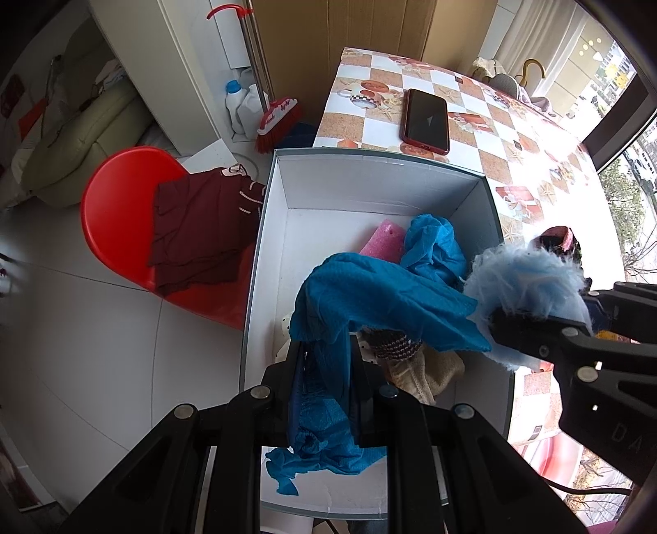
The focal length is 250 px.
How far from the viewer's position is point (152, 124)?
3.336 feet

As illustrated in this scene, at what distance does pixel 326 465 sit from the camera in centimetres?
10.6

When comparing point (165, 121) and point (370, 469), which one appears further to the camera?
point (165, 121)

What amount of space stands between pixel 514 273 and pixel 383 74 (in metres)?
0.506

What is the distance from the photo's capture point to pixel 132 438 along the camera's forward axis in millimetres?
703

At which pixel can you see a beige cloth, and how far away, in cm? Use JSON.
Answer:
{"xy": [427, 370], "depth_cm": 20.6}

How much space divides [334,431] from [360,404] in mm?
50

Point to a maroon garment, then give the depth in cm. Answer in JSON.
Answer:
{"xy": [197, 234], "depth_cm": 55.0}

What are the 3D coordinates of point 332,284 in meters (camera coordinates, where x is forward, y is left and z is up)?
(0.077, -0.003, -0.001)

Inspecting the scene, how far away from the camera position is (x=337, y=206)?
0.928ft

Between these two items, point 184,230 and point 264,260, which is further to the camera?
point 184,230

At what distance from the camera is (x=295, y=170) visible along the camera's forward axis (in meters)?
0.224

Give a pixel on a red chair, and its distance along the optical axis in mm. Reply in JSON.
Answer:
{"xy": [119, 214], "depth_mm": 424}

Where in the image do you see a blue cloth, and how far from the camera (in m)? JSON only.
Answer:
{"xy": [382, 300], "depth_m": 0.071}

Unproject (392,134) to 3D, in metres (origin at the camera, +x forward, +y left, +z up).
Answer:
(0.329, -0.107, 0.221)

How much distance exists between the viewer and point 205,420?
2.63 inches

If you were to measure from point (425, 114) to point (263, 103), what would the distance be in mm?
662

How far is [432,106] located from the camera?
0.339 meters

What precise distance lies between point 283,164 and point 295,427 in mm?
213

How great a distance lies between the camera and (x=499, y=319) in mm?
94

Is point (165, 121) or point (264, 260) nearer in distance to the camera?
point (264, 260)

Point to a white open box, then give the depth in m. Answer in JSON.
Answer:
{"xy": [370, 189], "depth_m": 0.249}
